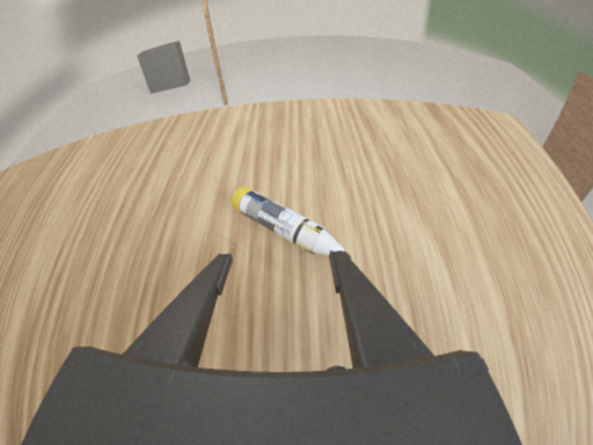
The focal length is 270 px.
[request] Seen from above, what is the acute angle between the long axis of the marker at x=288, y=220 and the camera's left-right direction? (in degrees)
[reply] around 35°
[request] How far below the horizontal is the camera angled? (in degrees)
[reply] around 53°
